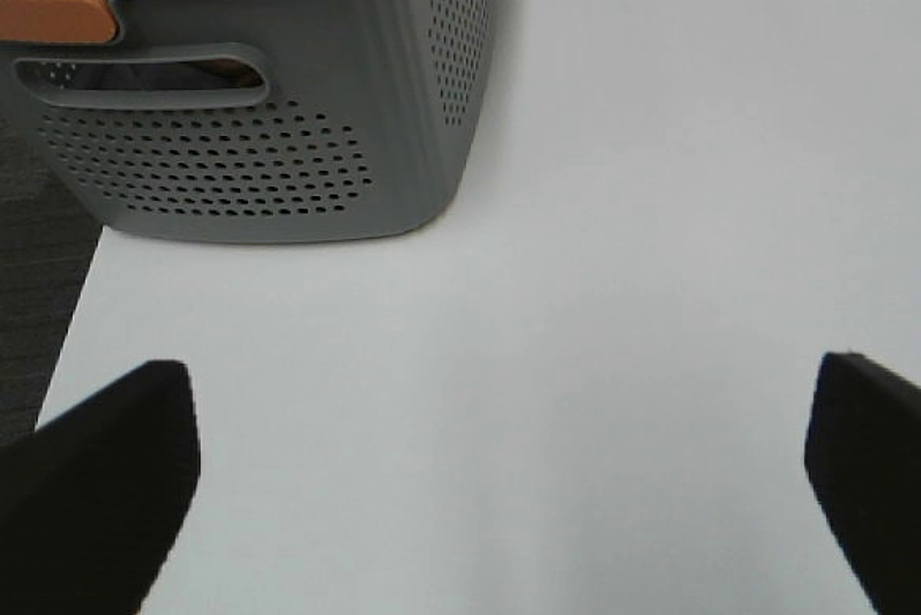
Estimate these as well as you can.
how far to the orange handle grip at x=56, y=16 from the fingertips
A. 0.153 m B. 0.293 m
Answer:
B
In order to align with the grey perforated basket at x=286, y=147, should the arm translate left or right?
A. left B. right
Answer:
A
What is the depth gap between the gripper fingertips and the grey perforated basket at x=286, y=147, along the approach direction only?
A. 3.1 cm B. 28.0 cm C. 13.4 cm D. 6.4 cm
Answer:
B
